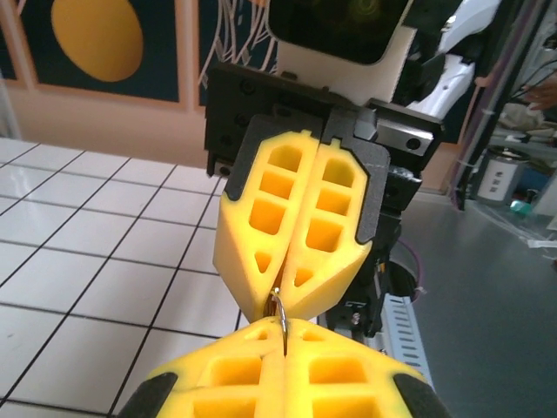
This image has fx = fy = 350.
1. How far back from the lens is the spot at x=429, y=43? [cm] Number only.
25
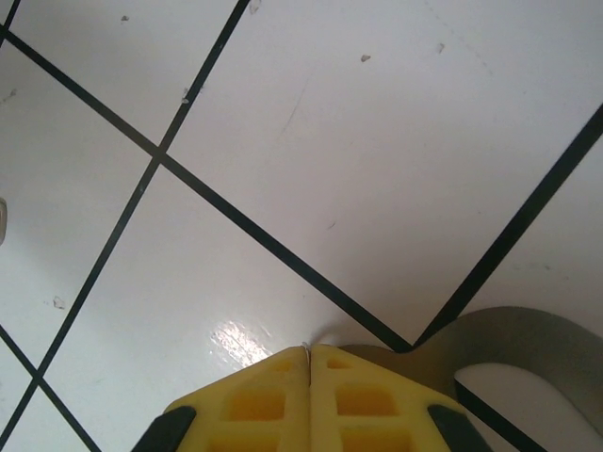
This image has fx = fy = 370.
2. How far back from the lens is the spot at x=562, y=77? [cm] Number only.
8
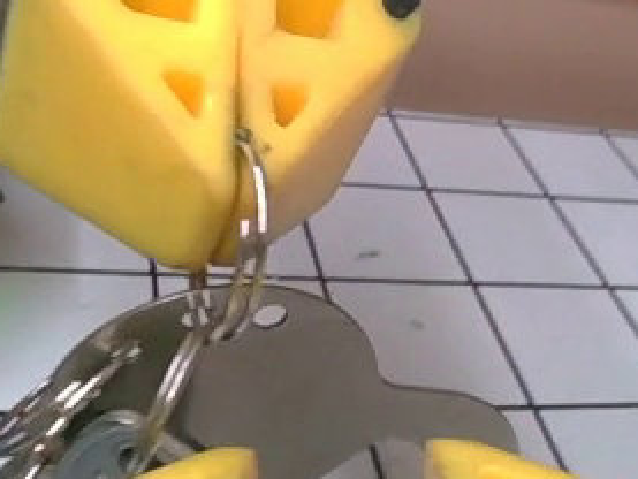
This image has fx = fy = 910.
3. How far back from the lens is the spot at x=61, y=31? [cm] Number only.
10
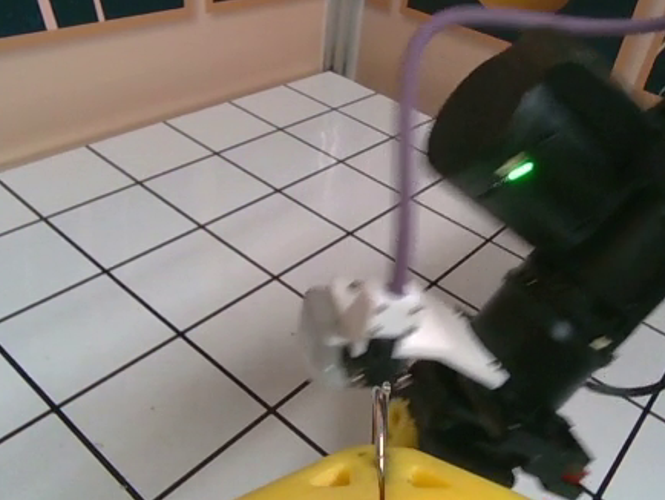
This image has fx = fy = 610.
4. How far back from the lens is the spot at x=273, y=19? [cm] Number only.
85
